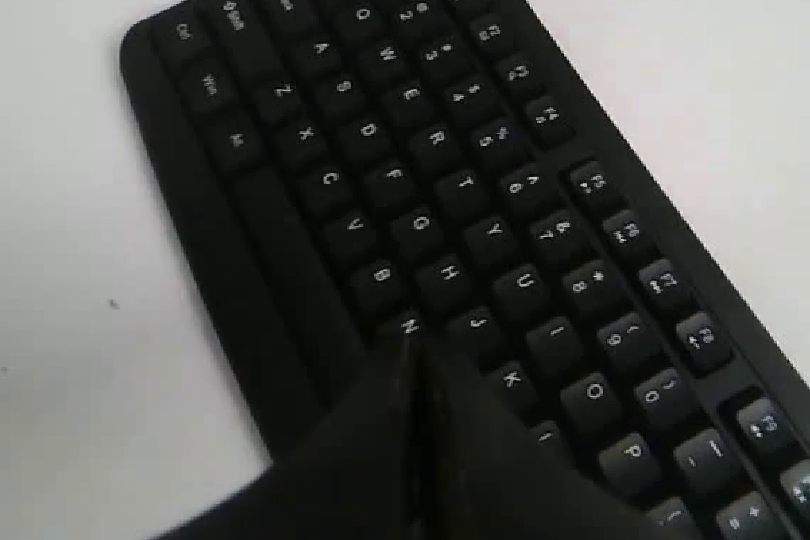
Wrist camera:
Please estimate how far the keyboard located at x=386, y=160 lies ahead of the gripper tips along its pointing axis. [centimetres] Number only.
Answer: 12.6
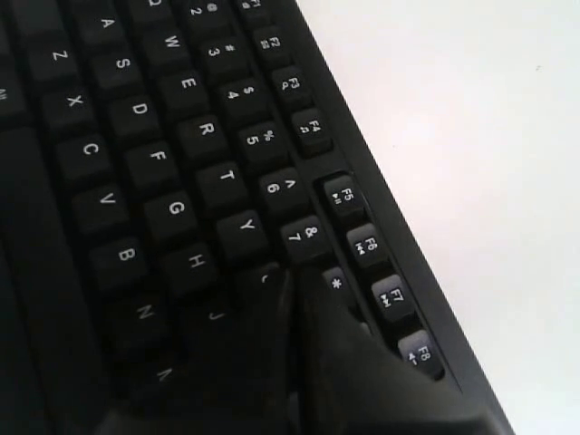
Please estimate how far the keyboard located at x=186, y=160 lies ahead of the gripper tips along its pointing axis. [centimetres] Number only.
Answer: 4.6
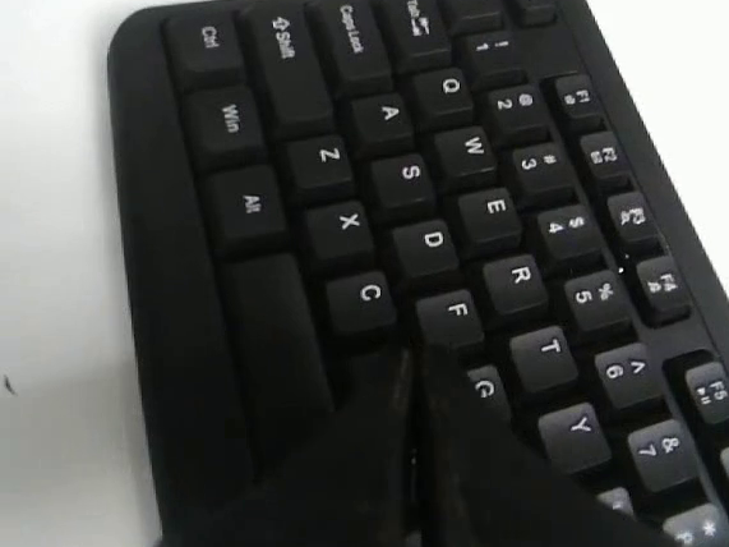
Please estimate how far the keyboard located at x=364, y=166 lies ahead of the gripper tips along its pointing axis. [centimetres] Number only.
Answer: 5.6
